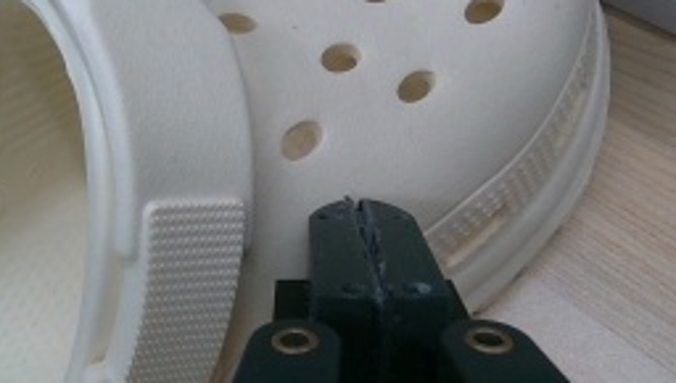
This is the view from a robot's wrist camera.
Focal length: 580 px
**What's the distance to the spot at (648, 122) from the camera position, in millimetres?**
169 mm

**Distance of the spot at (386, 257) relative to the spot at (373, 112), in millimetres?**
45 mm

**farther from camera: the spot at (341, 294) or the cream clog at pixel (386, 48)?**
the cream clog at pixel (386, 48)

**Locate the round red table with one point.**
no round red table in this image

